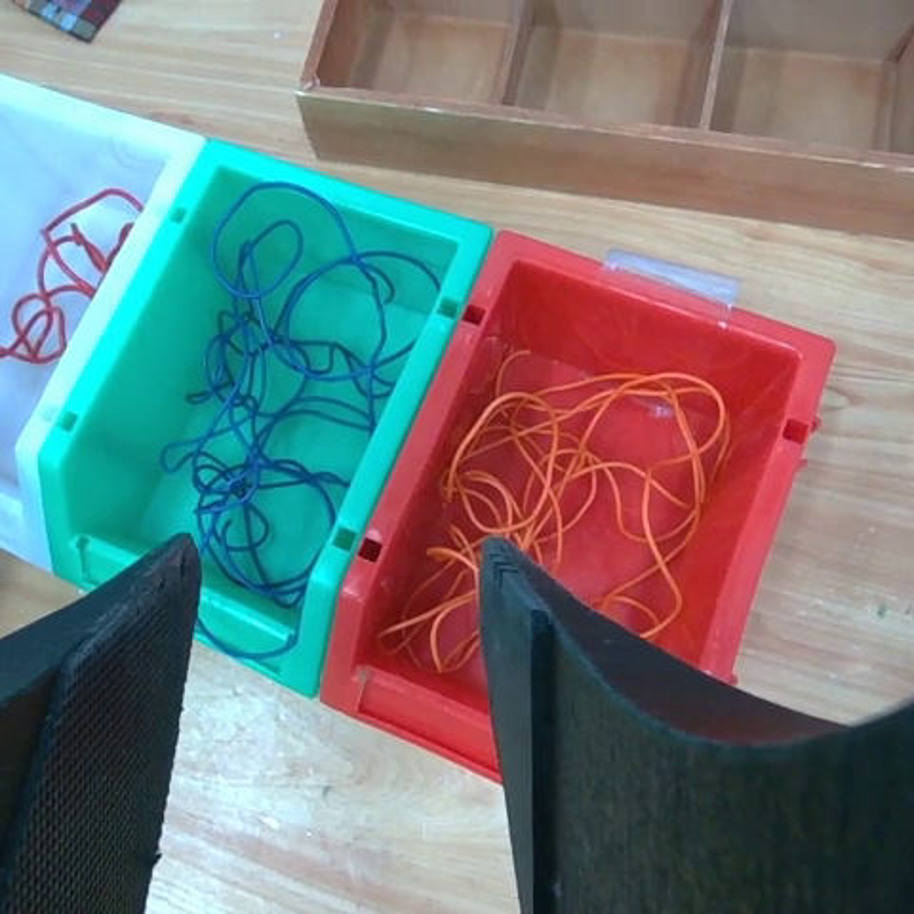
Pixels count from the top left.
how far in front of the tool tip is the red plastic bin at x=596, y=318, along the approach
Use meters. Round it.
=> 0.15 meters
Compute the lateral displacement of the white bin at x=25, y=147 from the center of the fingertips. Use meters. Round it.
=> left by 0.16 meters
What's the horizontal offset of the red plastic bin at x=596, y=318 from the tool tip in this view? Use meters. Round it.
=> right by 0.09 meters
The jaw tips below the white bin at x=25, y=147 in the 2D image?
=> yes
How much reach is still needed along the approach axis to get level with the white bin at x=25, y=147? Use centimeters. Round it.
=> 27 centimeters
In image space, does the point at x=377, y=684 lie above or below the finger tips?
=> below
